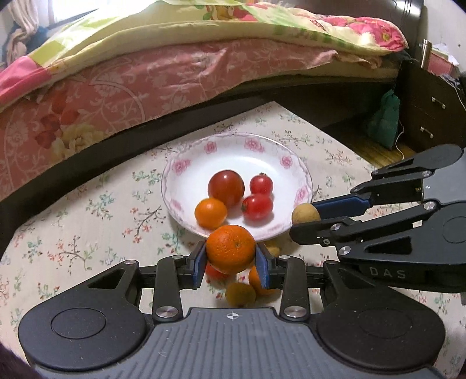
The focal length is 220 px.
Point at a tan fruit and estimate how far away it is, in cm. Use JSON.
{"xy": [240, 294], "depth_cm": 17.7}
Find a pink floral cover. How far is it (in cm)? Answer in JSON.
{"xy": [146, 76], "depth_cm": 27.2}
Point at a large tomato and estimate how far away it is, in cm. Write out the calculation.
Location: (226, 188)
Opposite edges: (211, 177), (242, 197)
Apparent span = sqrt((242 - 211)**2 + (197 - 177)**2) = 37 px
Physical span ~ 4.1 cm
Distance from the camera = focal length * physical span / apparent span = 220 * 4.1 / 37 = 24.4 cm
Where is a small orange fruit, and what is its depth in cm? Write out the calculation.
Location: (210, 213)
Opposite edges: (195, 207), (224, 221)
Apparent span = sqrt((224 - 195)**2 + (221 - 207)**2) = 32 px
Physical span ~ 3.3 cm
Distance from the camera = focal length * physical span / apparent span = 220 * 3.3 / 32 = 22.7 cm
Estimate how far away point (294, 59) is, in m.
0.389
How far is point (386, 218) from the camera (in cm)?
9.7
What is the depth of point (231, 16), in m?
0.480
